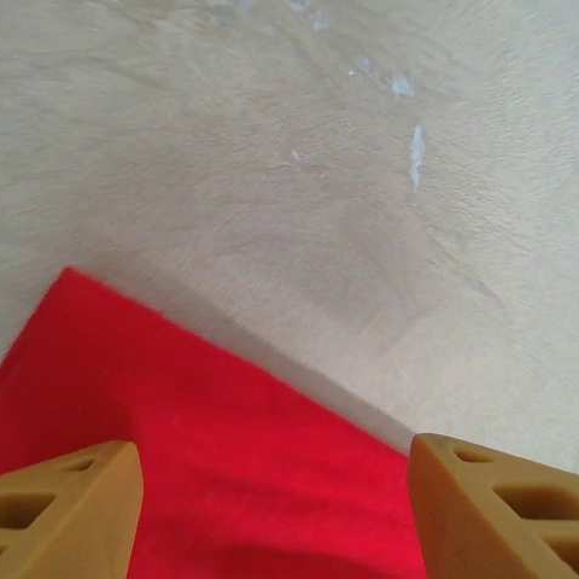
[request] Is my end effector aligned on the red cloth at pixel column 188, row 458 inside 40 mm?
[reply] yes
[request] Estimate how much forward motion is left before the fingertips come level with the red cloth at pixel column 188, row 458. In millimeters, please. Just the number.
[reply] 8
